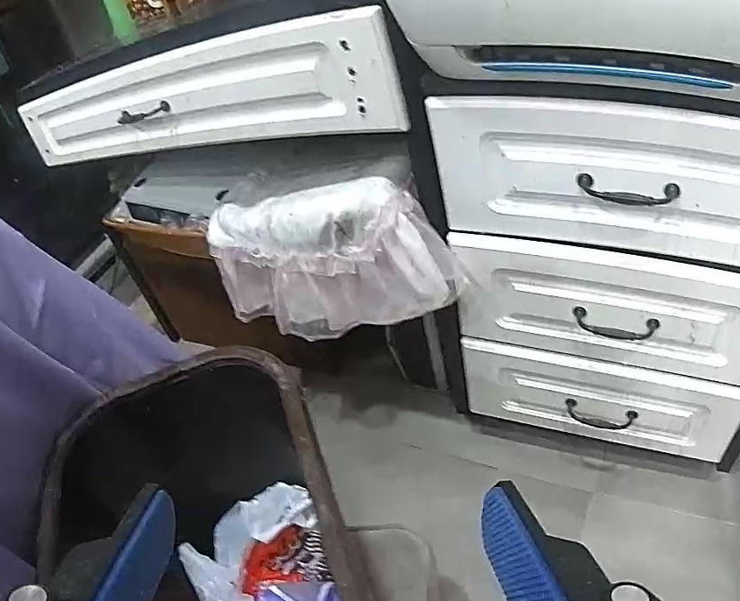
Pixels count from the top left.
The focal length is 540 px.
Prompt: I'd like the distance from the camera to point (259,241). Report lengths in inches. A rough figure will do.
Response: 29 inches.

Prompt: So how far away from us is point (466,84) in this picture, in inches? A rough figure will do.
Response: 20 inches.

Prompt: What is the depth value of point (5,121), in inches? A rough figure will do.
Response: 54 inches.

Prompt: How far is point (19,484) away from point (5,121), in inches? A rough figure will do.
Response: 62 inches.

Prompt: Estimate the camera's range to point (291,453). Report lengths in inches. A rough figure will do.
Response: 17 inches.

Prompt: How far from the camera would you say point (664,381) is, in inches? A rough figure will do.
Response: 25 inches.

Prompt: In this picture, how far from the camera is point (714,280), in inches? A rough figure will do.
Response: 20 inches.

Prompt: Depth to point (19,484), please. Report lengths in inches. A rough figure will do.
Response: 12 inches.

